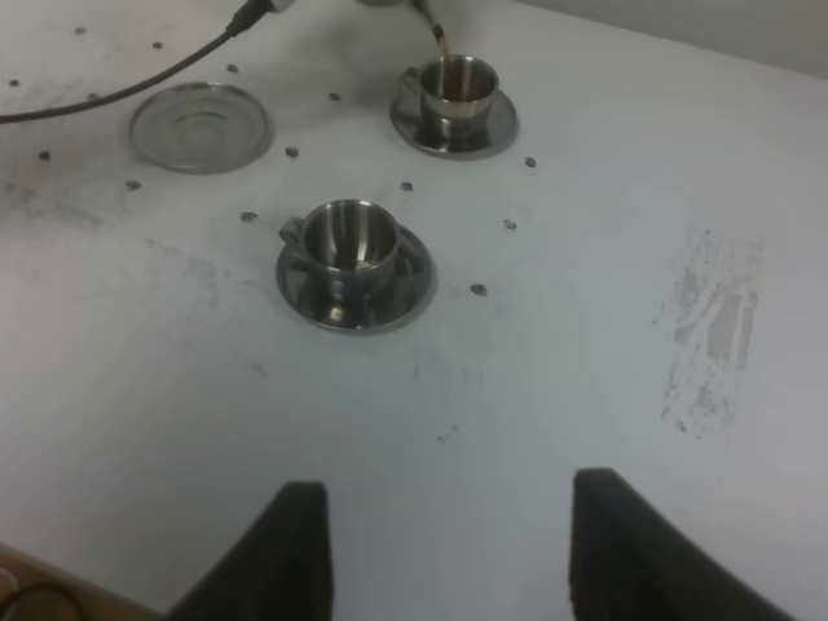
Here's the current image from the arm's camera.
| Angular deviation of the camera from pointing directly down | 41 deg |
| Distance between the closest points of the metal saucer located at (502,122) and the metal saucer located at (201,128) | 8.6 cm |
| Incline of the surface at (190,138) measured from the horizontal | 1 deg |
